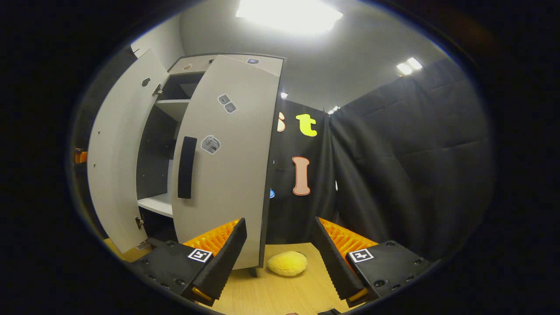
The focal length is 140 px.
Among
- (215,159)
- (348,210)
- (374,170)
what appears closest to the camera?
(215,159)

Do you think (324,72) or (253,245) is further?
(324,72)

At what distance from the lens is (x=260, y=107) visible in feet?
1.290

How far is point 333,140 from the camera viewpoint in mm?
1174

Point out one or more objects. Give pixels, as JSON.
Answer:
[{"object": "black handle", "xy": [187, 166]}, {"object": "table", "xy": [271, 293]}]

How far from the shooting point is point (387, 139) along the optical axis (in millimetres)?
683

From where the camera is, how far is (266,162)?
0.395m

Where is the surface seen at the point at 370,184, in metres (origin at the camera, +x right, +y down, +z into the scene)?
(0.582, 0.175, 0.762)

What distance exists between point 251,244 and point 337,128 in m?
1.180

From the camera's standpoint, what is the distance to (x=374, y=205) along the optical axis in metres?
0.691

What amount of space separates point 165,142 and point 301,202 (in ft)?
3.030

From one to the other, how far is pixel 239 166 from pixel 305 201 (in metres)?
0.732

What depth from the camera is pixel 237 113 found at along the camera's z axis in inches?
14.11

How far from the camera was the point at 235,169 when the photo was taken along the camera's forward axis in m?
0.350

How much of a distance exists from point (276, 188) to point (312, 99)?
107.7 cm

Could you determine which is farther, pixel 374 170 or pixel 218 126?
pixel 374 170

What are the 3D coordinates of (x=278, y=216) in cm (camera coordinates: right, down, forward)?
(-1.9, 42.7, 86.9)

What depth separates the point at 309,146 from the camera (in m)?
1.089
